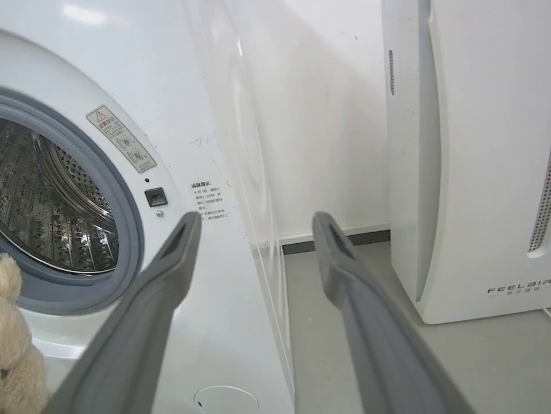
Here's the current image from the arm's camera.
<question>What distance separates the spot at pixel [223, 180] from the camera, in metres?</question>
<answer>0.299 metres</answer>
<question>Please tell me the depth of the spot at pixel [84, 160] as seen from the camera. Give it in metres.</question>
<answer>0.301 metres</answer>
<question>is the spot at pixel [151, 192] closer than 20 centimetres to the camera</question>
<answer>no</answer>
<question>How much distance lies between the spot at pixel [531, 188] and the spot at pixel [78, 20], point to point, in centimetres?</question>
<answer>65.9 centimetres</answer>
